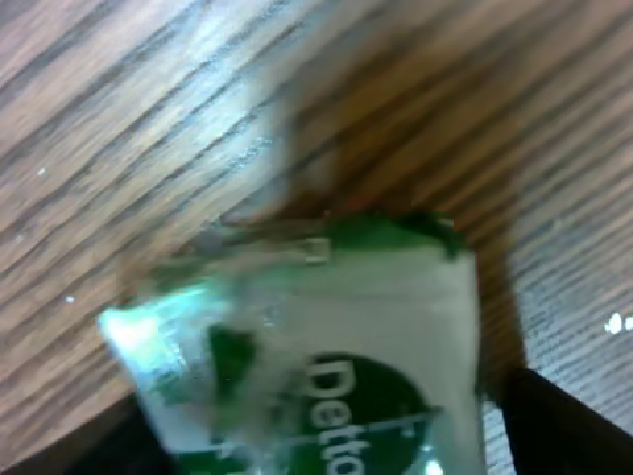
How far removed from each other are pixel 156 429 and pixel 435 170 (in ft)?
0.215

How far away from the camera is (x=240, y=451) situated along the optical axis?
0.069 m

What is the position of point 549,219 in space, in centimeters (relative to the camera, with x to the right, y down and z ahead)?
(4.5, -0.3, 8.0)

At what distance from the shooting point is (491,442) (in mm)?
101

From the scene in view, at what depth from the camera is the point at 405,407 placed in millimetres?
65

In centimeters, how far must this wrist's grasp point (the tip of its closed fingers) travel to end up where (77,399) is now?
6.2

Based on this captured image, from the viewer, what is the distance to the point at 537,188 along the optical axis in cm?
7.8

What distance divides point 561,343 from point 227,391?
0.232ft

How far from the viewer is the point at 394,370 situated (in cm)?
6.4

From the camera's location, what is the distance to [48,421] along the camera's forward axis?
0.105 metres

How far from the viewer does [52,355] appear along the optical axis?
0.098m

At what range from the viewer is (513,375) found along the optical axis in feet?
0.293

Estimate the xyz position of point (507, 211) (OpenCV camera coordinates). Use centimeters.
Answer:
(3.7, -0.5, 8.0)

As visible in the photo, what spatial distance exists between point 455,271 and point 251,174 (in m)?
0.041

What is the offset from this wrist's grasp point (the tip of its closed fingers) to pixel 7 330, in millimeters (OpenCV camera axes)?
(-73, -14, 1)

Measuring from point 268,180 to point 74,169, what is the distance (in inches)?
1.43

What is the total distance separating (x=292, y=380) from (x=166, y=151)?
0.047 m

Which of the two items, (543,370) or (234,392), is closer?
(234,392)

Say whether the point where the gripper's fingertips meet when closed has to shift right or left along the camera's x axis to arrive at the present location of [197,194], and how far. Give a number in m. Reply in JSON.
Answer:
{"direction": "left", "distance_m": 0.029}

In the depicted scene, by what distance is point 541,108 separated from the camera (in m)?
0.073

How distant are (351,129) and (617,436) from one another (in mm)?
64

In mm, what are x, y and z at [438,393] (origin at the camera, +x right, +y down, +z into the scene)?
(19, 24, 65)
